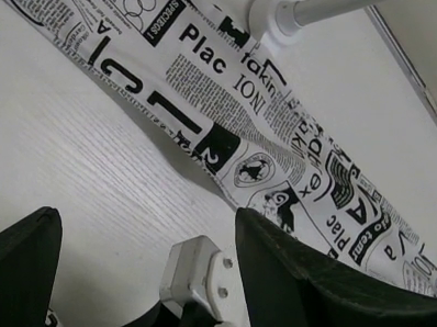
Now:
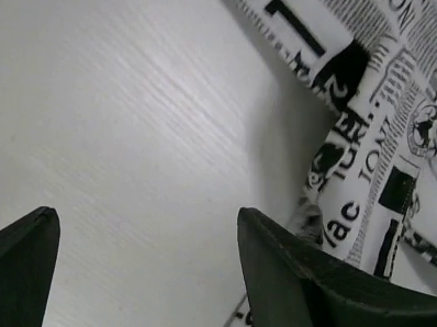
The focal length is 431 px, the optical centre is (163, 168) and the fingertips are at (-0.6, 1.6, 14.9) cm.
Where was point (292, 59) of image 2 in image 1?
[175, 136]
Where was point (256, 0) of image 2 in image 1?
[139, 95]
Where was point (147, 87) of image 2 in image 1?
[59, 167]
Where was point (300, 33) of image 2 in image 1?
[177, 117]
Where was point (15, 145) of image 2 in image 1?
out of view
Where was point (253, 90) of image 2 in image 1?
[144, 163]
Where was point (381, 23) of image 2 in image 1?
[238, 107]
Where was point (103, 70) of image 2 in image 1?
[23, 157]
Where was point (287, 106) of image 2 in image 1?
[172, 174]
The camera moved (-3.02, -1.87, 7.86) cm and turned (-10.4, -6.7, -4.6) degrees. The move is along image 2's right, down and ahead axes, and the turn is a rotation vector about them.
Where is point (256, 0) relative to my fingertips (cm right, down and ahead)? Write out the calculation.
In image 1: (139, 95)
Lens distortion: small
Corrected for the turn = (139, 95) rotated by (10.4, 6.7, 4.6) degrees = (199, 11)
Parallax in x = 199 - 256 = -57 px
Pixels from centre = 199 - 163 = 36 px
Depth = (focal length * move right - pixels from centre * move ahead) / parallax = (431 * (-3.02) - 36 * 7.86) / (-57) = (-1301.62 - 282.96) / (-57) = -1584.58 / (-57) = 27.8 cm
Right of the camera = (x - centre x) * depth / focal length = (256 - 163) * 27.8 / 431 = 6.0 cm
Down from the camera = (y - centre y) * depth / focal length = (0 - 168) * 27.8 / 431 = -10.8 cm
Offset = (right, down, depth) - fingertips = (6.0, -10.8, 27.8) - (-0.6, 1.6, 14.9) = (6.6, -12.4, 12.9) cm
Would closing now pinch that exact spot? no
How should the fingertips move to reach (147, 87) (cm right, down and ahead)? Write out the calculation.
In image 1: (59, 167)
Lens distortion: small
Corrected for the turn = (59, 167) rotated by (10.4, 6.7, 4.6) degrees = (113, 82)
Parallax in x = 113 - 147 = -34 px
Pixels from centre = 113 - 163 = -50 px
Depth = (focal length * move right - pixels from centre * move ahead) / parallax = (431 * (-3.02) - (-50) * 7.86) / (-34) = (-1301.62 - (-393)) / (-34) = -908.62 / (-34) = 26.7 cm
Right of the camera = (x - centre x) * depth / focal length = (147 - 163) * 26.7 / 431 = -1.0 cm
Down from the camera = (y - centre y) * depth / focal length = (87 - 168) * 26.7 / 431 = -5.0 cm
Offset = (right, down, depth) - fingertips = (-1.0, -5.0, 26.7) - (-0.6, 1.6, 14.9) = (-0.4, -6.6, 11.8) cm
Would closing now pinch that exact spot? no
